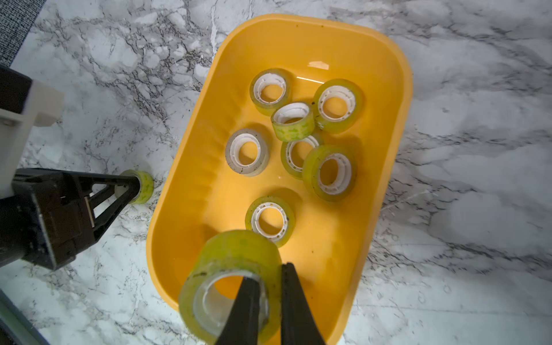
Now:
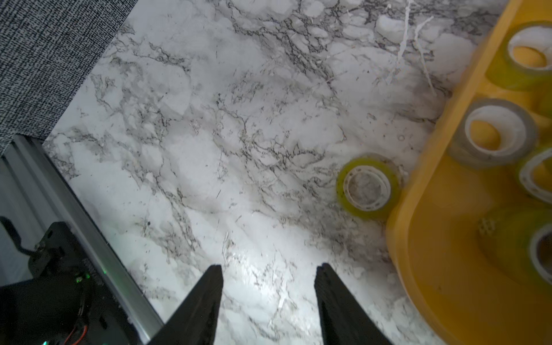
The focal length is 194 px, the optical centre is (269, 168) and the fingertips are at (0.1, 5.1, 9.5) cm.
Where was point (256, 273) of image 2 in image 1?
[119, 285]
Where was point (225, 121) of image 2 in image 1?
[91, 163]
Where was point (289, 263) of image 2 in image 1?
[141, 271]
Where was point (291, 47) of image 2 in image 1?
[138, 94]
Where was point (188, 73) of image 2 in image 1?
[61, 125]
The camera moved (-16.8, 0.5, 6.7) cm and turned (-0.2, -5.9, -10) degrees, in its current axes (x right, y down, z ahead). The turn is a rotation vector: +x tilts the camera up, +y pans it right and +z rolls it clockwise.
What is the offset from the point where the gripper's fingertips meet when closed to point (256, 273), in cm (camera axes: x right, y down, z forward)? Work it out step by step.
In image 1: (119, 285)
Lens distortion: small
Without the rotation = (119, 285) rotated by (0.2, 5.9, 10) degrees = (133, 251)
Disparity in x = 133 − 256 = -123 px
Pixels from centre = 133 − 269 = -136 px
Depth = (focal length × move right − pixels from centre × move ahead) ÷ disparity = (194 × (-16.8) − (-136) × 6.7) ÷ (-123) = (-3259.2 − (-911.2)) ÷ (-123) = -2348 ÷ (-123) = 19.1 cm
Right of the camera ≈ -1.3 cm
Down from the camera ≈ 9.7 cm
Offset = (right, down, depth) − fingertips = (-1.3, 9.7, 19.1) − (0.1, 5.1, 9.5) = (-1.4, 4.6, 9.6) cm
Would closing now pinch that exact spot? no
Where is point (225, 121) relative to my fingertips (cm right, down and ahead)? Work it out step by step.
In image 1: (91, 163)
Lens distortion: small
Without the rotation = (91, 163) rotated by (0.2, 5.9, 10) degrees = (128, 136)
Disparity in x = 128 − 225 = -97 px
Pixels from centre = 128 − 269 = -141 px
Depth = (focal length × move right − pixels from centre × move ahead) ÷ disparity = (194 × (-16.8) − (-141) × 6.7) ÷ (-97) = (-3259.2 − (-944.7)) ÷ (-97) = -2314.5 ÷ (-97) = 23.9 cm
Right of the camera ≈ -5.5 cm
Down from the camera ≈ -5.5 cm
Offset = (right, down, depth) − fingertips = (-5.5, -5.5, 23.9) − (0.1, 5.1, 9.5) = (-5.6, -10.6, 14.4) cm
Would closing now pinch that exact spot? no
